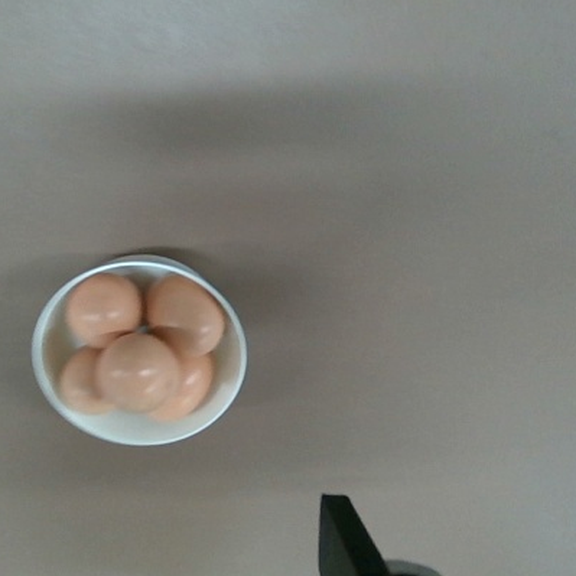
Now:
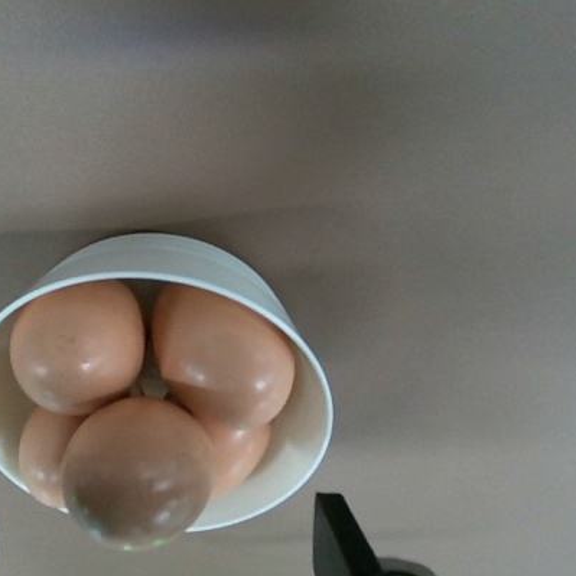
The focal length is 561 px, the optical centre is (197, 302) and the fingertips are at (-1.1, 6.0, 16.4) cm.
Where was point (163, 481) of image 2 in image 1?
[149, 370]
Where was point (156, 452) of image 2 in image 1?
[146, 355]
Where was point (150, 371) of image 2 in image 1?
[142, 328]
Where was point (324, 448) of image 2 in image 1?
[241, 378]
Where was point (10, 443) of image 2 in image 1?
[56, 380]
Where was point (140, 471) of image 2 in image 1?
[137, 364]
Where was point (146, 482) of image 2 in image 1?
[139, 371]
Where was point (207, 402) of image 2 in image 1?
[173, 335]
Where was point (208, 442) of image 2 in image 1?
[174, 357]
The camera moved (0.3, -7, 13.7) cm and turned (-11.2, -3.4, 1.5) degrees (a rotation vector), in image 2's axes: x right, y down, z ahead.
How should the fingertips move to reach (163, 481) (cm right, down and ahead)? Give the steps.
Match in image 1: (149, 370)
Lens distortion: small
Corrected for the turn = (149, 370) rotated by (11.2, 3.4, -1.5) degrees = (183, 261)
Disparity in y = 261 - 481 = -220 px
Pixels from centre = 261 - 302 = -41 px
Depth = (focal length × move down - pixels from centre × move ahead) / disparity = (561 × (-7) - (-41) × 13.7) / (-220) = (-3927 - (-561.7)) / (-220) = -3365.3 / (-220) = 15.3 cm
Right of the camera = (x - centre x) × depth / focal length = (163 - 197) × 15.3 / 561 = -0.9 cm
Down from the camera = (y - centre y) × depth / focal length = (481 - 302) × 15.3 / 561 = 4.9 cm
From the fingertips = (right, down, depth) - fingertips = (-0.9, 4.9, 15.3) - (-1.1, 6.0, 16.4) = (0.2, -1.1, -1.1) cm
Would the fingertips close on that exact spot? maybe
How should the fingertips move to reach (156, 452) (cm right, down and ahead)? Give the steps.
Match in image 1: (146, 355)
Lens distortion: small
Corrected for the turn = (146, 355) rotated by (11.2, 3.4, -1.5) degrees = (179, 246)
Disparity in y = 246 - 452 = -206 px
Pixels from centre = 246 - 302 = -56 px
Depth = (focal length × move down - pixels from centre × move ahead) / disparity = (561 × (-7) - (-56) × 13.7) / (-206) = (-3927 - (-767.2)) / (-206) = -3159.8 / (-206) = 15.3 cm
Right of the camera = (x - centre x) × depth / focal length = (156 - 197) × 15.3 / 561 = -1.1 cm
Down from the camera = (y - centre y) × depth / focal length = (452 - 302) × 15.3 / 561 = 4.1 cm
From the fingertips = (right, down, depth) - fingertips = (-1.1, 4.1, 15.3) - (-1.1, 6.0, 16.4) = (0.0, -1.9, -1.1) cm
Would the fingertips close on that exact spot? no
